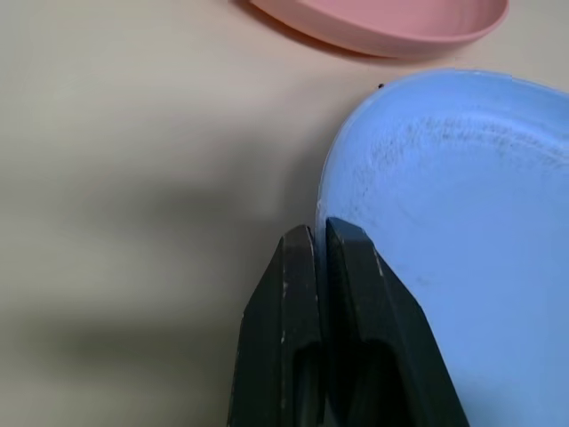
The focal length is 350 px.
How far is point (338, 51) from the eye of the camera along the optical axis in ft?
0.570

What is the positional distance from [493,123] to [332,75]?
0.077 metres

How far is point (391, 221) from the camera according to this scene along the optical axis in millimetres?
124

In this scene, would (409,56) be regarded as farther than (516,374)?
Yes

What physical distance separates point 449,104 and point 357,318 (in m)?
0.122

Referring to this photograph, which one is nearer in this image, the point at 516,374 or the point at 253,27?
the point at 516,374

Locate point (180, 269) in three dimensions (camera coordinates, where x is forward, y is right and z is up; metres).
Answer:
(0.107, -0.031, -0.017)

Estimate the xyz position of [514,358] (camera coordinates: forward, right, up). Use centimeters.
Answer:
(10.9, 7.3, -4.6)

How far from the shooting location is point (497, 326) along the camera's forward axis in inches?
4.44

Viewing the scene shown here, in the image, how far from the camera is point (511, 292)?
120 millimetres

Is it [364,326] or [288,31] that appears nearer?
[364,326]

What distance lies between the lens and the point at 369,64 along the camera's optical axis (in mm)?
175

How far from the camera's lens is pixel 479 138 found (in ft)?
0.510

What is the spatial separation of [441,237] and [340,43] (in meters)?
0.098

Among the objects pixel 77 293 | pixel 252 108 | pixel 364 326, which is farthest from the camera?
pixel 252 108

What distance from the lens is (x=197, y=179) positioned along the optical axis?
0.404ft

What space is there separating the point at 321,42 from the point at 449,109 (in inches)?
2.79

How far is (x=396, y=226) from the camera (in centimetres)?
12.4

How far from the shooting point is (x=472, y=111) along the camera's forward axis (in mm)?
154

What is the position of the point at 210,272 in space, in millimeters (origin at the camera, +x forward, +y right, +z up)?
(108, -22, -18)

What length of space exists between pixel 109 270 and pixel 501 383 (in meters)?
0.122

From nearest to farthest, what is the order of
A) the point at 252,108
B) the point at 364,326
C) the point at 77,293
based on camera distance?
1. the point at 364,326
2. the point at 77,293
3. the point at 252,108

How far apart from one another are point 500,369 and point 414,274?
0.123ft
